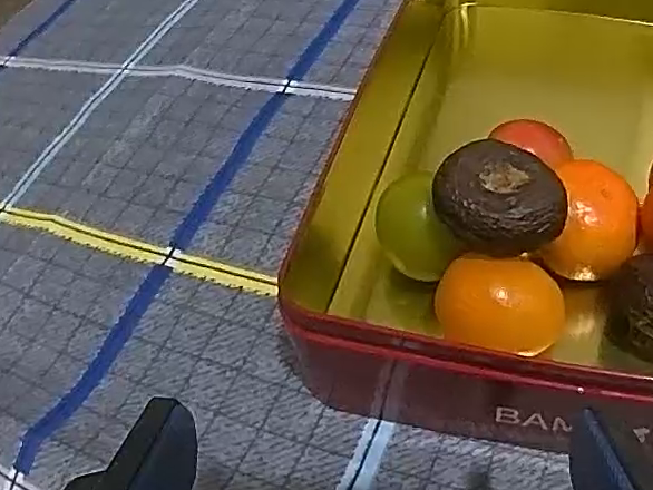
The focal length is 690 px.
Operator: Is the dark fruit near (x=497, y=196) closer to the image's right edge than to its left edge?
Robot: yes
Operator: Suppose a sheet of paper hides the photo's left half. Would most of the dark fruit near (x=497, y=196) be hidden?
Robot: no
